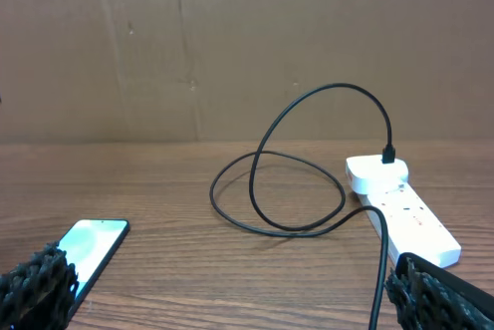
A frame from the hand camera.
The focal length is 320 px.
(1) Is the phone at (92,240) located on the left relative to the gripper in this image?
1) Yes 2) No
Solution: 1
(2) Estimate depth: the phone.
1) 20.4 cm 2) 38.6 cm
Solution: 2
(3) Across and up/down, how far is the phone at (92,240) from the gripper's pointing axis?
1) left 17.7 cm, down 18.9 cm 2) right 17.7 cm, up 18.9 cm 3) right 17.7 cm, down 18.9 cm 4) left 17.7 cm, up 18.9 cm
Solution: 1
